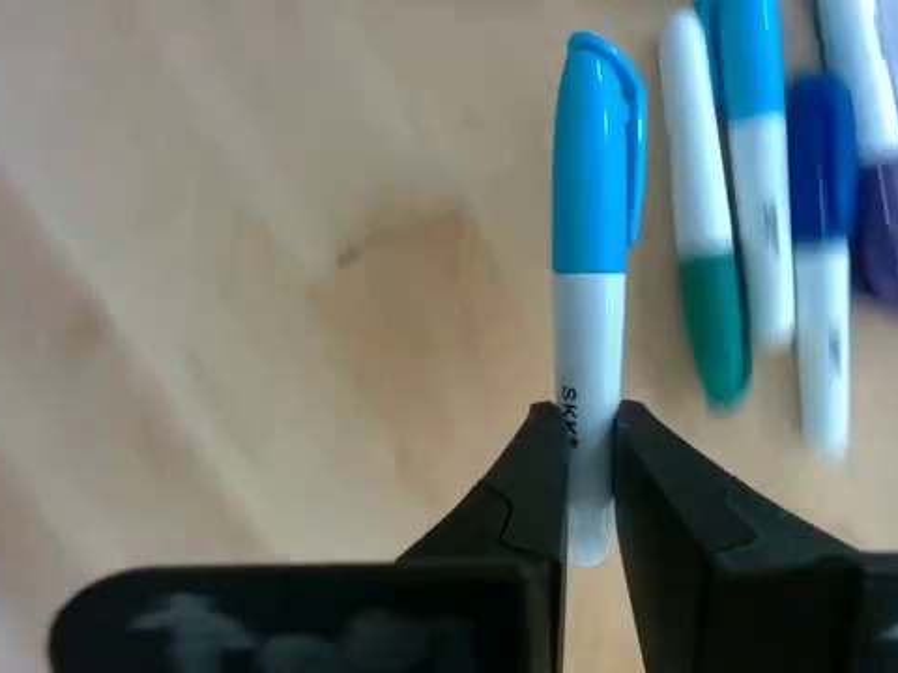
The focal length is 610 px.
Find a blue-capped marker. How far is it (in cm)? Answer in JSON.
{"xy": [601, 133], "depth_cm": 9.7}
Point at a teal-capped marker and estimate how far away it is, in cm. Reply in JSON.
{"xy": [717, 328], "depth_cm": 14.0}
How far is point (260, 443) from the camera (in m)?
0.153
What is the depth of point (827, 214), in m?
0.133
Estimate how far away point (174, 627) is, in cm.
3.6
